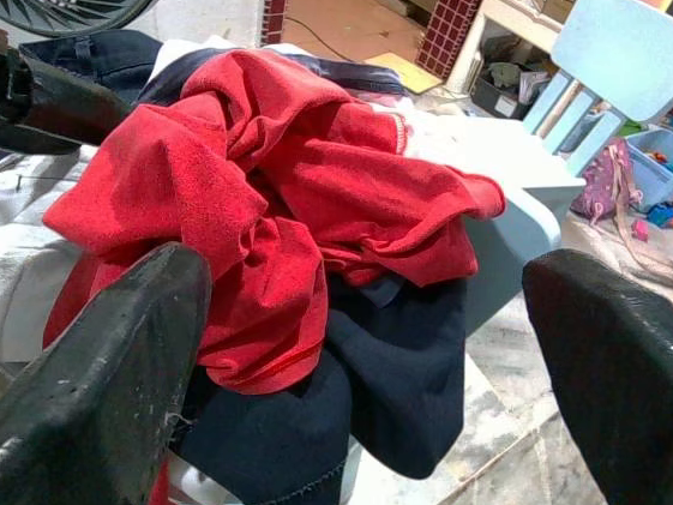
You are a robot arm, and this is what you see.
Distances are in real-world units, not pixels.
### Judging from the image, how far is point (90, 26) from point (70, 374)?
609 millimetres.

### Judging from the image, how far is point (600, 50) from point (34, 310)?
1256 millimetres.

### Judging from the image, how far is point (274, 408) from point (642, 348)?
191 millimetres.

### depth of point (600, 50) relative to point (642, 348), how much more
1048 millimetres.

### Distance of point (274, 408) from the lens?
233 millimetres.

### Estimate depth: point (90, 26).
543 millimetres.

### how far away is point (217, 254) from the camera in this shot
190 millimetres.

